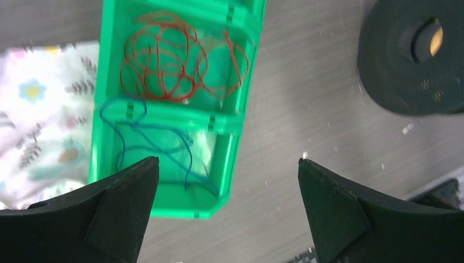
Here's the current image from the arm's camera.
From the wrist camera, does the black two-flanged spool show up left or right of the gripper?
right
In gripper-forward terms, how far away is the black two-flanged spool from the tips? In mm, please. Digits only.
170
